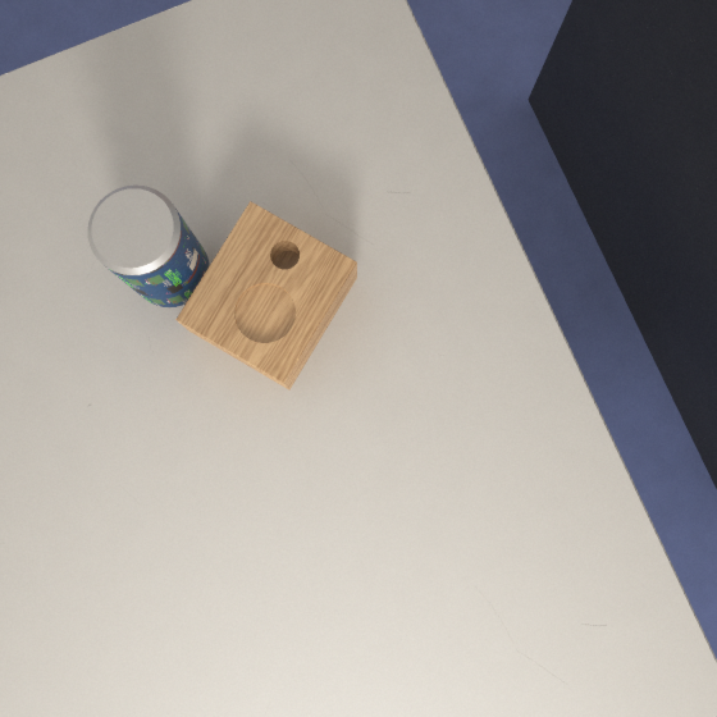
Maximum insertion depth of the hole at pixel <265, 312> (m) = 0.005m
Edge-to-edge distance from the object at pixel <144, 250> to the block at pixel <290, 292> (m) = 0.008m
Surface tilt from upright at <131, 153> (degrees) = 90°
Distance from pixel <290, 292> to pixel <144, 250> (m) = 0.120m
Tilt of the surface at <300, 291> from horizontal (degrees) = 0°
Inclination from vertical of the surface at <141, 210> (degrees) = 90°
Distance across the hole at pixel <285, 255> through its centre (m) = 0.023m
